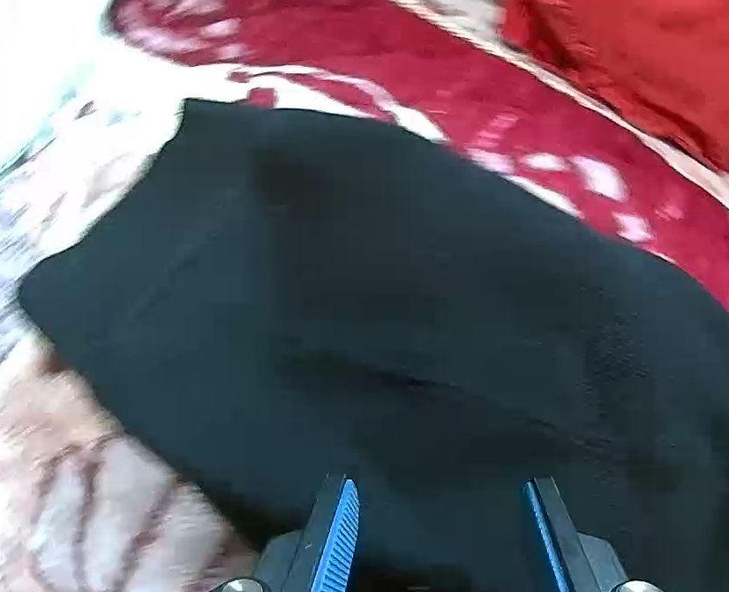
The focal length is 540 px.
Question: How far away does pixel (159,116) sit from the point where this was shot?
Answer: 24.1 cm, roughly.

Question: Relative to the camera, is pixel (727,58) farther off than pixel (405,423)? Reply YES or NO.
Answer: YES

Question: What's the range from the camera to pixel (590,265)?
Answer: Roughly 17.1 cm.

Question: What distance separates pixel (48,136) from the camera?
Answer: The depth is 24.3 cm.

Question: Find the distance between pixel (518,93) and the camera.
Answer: Roughly 28.3 cm.

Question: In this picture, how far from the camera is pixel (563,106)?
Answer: 28.4 cm, roughly.

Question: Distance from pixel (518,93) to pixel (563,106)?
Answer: ~2.7 cm

